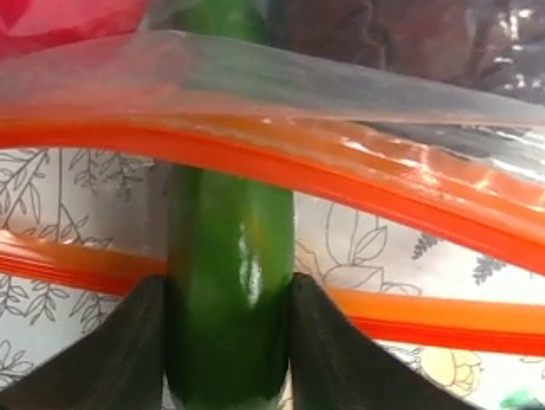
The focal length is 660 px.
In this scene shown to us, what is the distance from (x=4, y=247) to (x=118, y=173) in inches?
1.32

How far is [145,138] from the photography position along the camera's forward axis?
10.7 cm

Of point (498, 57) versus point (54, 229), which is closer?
point (498, 57)

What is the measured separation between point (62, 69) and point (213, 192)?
0.04 m

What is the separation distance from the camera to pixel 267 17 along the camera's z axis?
0.445 feet

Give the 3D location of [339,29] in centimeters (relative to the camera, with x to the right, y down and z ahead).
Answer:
(1.2, -3.3, 12.4)

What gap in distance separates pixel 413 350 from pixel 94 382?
0.377 ft

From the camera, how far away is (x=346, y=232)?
176 mm

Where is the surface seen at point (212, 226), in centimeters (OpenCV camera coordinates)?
(-1.2, 0.4, 13.1)

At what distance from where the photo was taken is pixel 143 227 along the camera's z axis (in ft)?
0.55

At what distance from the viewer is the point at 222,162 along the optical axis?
109mm

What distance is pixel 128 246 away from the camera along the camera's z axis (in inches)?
6.51

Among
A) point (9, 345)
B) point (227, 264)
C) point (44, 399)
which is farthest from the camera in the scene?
point (9, 345)

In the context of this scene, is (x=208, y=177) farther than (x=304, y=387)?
Yes

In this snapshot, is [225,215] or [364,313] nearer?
[225,215]

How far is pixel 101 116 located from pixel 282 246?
0.05 m

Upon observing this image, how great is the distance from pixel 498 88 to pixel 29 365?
12.6 cm

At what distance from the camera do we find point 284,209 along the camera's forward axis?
0.450 ft

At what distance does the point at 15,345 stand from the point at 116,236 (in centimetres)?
3.7

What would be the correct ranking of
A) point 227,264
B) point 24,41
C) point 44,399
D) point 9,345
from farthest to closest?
point 9,345 > point 227,264 > point 24,41 > point 44,399

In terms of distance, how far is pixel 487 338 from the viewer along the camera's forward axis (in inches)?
7.08

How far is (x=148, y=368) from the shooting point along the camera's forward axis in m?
0.09

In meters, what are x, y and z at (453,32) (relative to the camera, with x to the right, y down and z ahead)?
(0.033, -0.031, 0.121)
